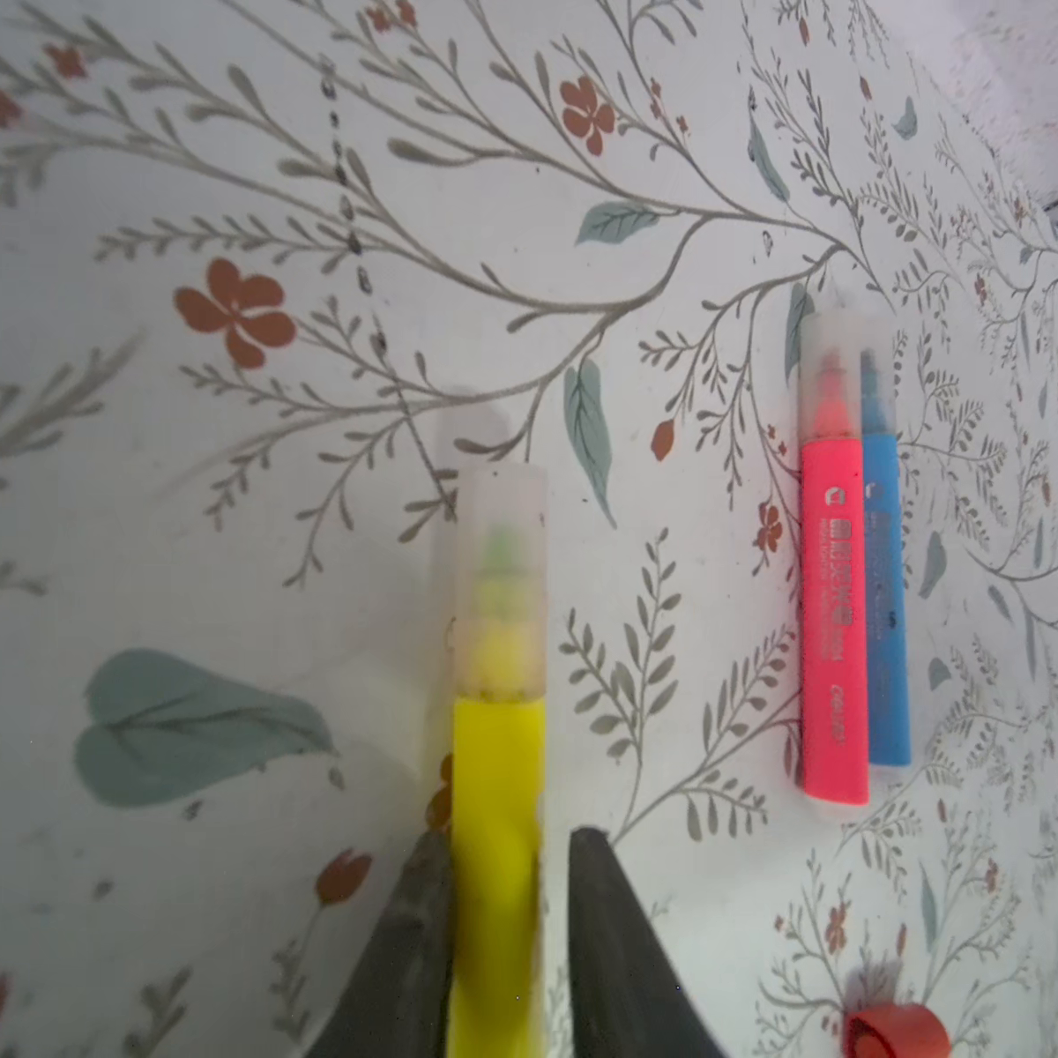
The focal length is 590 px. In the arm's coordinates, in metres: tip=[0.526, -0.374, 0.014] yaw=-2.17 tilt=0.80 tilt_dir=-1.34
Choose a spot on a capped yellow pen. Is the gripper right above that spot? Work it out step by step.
Capped yellow pen: pixel (498, 761)
Going straight down, the gripper lands at: (511, 865)
Error right in the image ≈ -0.005 m
Error up in the image ≈ 0.016 m
Image right, in the arm's axes = (cos(yaw), sin(yaw)) = (cos(-2.17), sin(-2.17)) = (-0.564, -0.826)
Image up, in the arm's axes = (-sin(yaw), cos(yaw)) = (0.826, -0.564)
Move = error right × image right + error up × image up = -0.005 × (-0.564, -0.826) + 0.016 × (0.826, -0.564) = (0.016, -0.005) m
New position = tip + move = (0.526, -0.374) + (0.016, -0.005) = (0.542, -0.379) m
Distance to move = √(0.016² + (-0.005)²) = 0.017 m
Lined up (within 0.02 m)? 0.017 < 0.02, so yes
